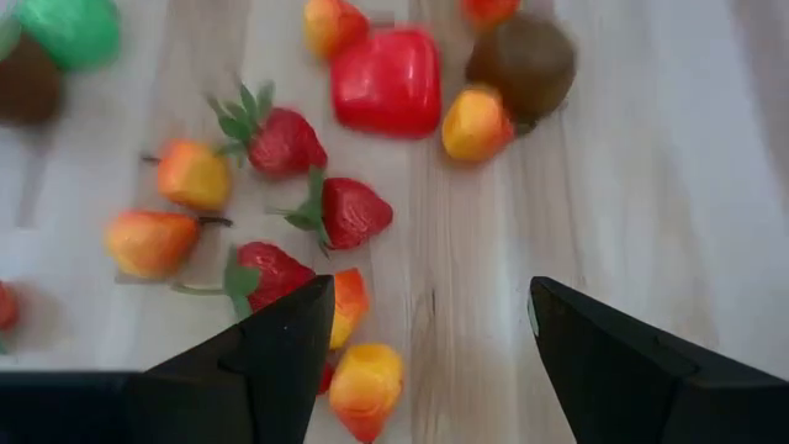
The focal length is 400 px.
Along where the gripper points, the separation between its tips and the brown fruit @ (522, 62) is 9.7 centimeters.
Depth aside, aligning with the brown fruit @ (522, 62) needs a move of 4.6 centimeters right and 6.1 centimeters up.
The straight-line distance between the gripper tips and the orange-red fruit @ (149, 239) is 12.2 centimeters.
The distance from the camera to the stem @ (206, 220) comes out to 18.4 centimeters.
The lateral offset of the stem @ (206, 220) from the gripper fingertips is 9.8 centimeters left.
